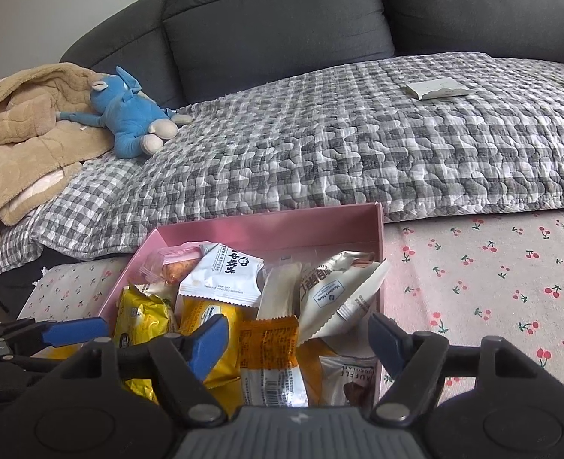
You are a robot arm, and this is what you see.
I'd like the distance from the camera to the surface at <550, 302>. (Unit: metres) Answer in JSON.
=> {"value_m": 0.185}
Which is the more distant of the surface at <194, 126> and the surface at <341, 350>? Answer in JSON.
=> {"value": "surface at <194, 126>"}
If I drew a straight line from the surface at <354, 150> to the surface at <194, 126>, how long would it be? (Unit: metres) Answer in JSON.
=> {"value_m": 0.427}
Which has the larger distance to the camera, the surface at <220, 12> or the surface at <100, 230>? Answer in JSON.
=> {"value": "surface at <220, 12>"}
